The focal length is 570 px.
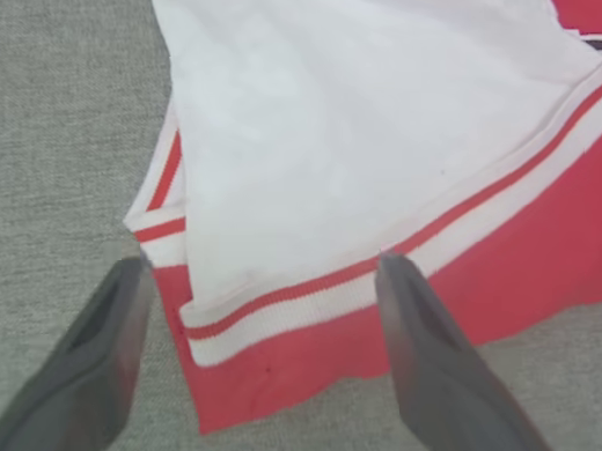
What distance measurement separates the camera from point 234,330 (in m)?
0.147

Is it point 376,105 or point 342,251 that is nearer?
point 342,251

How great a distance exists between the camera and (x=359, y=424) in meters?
0.159

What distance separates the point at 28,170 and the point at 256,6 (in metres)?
0.088

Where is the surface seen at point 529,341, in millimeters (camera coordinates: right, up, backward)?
(69, -35, -172)

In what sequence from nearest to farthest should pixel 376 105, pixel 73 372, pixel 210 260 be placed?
pixel 73 372 < pixel 210 260 < pixel 376 105

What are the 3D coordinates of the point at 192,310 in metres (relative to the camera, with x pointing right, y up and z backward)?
(-0.028, -0.022, -0.146)

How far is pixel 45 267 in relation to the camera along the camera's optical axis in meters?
0.159

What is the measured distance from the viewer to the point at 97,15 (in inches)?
7.37

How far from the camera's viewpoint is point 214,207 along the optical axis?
0.157m

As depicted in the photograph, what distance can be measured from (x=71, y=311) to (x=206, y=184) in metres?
0.052

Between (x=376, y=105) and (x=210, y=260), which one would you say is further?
(x=376, y=105)

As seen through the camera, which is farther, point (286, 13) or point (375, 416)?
point (286, 13)

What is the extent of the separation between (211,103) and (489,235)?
9.0 cm

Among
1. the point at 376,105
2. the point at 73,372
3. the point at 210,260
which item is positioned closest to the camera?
the point at 73,372

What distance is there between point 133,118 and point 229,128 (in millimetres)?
33

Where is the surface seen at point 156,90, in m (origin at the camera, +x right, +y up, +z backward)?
(-0.046, 0.043, -0.180)

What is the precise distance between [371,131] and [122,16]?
0.302 feet

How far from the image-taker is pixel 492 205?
164 millimetres

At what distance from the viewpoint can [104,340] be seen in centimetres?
8.3

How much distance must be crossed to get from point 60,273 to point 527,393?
5.52 inches

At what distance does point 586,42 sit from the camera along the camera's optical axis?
0.202m

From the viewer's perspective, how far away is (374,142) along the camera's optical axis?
16.9cm
